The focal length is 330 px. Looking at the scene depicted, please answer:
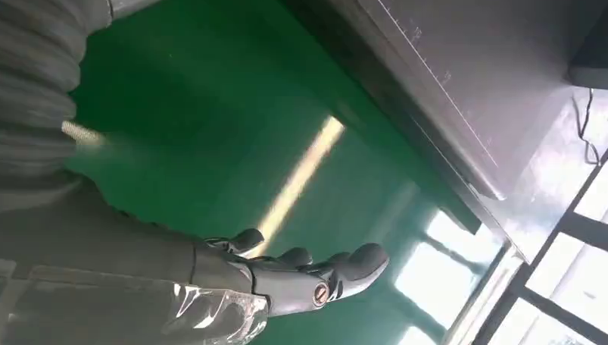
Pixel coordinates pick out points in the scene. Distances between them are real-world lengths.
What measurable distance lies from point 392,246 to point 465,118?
210 millimetres

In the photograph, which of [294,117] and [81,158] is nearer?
[81,158]

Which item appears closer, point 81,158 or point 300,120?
point 81,158

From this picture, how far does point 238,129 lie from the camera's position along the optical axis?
261 millimetres

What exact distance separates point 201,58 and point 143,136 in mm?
68

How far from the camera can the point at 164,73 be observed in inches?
8.60

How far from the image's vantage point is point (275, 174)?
0.295 meters

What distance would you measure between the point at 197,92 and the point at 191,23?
0.150 feet

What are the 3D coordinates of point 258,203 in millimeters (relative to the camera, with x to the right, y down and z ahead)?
(-41, 28, 295)

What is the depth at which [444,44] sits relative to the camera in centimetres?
24.2

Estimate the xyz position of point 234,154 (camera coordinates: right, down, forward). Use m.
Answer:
(-0.057, -0.015, 0.266)

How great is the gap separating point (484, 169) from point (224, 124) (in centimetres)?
26.2

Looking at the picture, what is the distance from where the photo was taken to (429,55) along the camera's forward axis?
23.8cm

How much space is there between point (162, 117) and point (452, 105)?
0.228 metres

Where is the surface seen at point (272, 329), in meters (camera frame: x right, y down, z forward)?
(-0.035, 0.172, 0.359)

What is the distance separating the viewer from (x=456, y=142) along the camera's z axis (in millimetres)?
300

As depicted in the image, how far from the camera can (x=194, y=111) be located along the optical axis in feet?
0.780

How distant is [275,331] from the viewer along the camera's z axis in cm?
36.3

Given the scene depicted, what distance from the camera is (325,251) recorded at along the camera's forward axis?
0.365 m

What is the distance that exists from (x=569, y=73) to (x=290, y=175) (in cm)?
33.0
